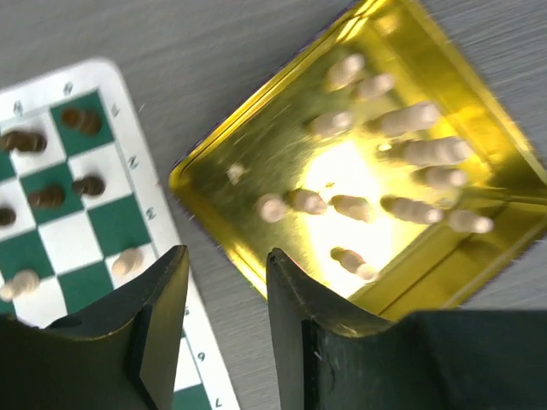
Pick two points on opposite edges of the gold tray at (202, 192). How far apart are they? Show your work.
True span: about 17.8 cm
Edge pixels: (276, 74), (464, 299)
Apparent span = sqrt((464 - 276)^2 + (299 - 74)^2) = 293 px
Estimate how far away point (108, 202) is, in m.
0.257
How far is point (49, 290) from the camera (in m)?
0.263
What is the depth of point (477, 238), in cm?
25.1
